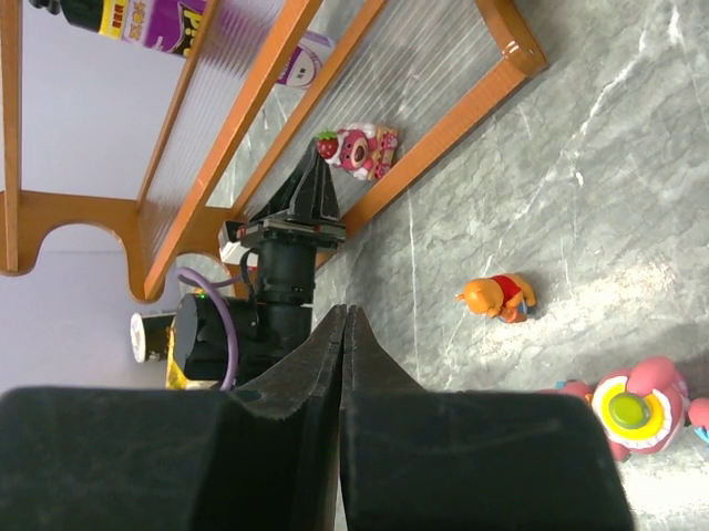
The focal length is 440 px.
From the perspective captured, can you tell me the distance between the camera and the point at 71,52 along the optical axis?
547 millimetres

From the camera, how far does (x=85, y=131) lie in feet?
2.17

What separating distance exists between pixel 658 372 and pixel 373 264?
10.72 inches

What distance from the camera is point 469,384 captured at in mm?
347

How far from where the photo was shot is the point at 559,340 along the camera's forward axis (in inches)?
11.37

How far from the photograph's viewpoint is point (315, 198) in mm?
400

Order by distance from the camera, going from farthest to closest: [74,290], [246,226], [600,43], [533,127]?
[74,290] > [246,226] > [533,127] > [600,43]

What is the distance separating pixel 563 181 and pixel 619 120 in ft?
0.16

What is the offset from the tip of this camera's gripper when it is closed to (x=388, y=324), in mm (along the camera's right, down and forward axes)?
(30, 41, 274)

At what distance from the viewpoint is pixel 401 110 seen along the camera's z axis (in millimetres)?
408

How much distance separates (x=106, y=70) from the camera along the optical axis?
0.58 m

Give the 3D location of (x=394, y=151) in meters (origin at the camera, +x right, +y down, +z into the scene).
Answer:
(0.030, -0.107, 0.415)

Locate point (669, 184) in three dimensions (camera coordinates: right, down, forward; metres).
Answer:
(0.171, -0.044, 0.240)

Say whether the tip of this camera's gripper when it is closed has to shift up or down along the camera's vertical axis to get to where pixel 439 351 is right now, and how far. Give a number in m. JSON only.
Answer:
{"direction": "down", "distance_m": 0.057}

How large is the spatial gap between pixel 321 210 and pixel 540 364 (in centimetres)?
22.2

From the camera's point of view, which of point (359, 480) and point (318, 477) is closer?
point (359, 480)

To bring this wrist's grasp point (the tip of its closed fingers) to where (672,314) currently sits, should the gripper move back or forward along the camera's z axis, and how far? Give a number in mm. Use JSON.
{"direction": "forward", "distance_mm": 89}

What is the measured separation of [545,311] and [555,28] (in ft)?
0.63

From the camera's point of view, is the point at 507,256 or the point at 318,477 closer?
the point at 318,477

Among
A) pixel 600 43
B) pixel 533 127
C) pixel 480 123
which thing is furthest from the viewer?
pixel 480 123

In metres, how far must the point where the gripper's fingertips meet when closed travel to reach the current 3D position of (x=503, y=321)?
0.19

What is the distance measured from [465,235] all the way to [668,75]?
0.16 meters

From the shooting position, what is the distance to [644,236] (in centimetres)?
25.0

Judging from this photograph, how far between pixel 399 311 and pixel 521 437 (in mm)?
382

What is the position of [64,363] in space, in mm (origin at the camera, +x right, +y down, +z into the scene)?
(-570, 192, 822)

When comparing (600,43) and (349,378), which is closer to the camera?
(349,378)

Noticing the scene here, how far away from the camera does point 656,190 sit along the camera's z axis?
24.5cm
